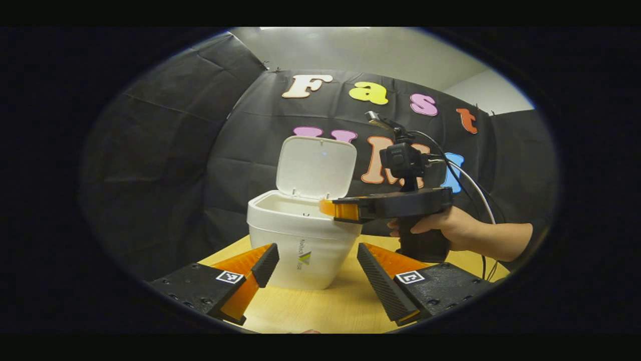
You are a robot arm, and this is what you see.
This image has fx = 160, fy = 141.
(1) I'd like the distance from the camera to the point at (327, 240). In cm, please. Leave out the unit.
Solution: 25.6
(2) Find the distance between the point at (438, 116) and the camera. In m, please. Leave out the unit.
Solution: 0.656
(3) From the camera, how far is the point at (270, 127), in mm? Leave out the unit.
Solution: 826
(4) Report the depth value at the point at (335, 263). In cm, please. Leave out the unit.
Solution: 28.6
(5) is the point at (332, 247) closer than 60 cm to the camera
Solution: Yes
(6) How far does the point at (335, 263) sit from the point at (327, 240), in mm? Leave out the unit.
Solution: 84
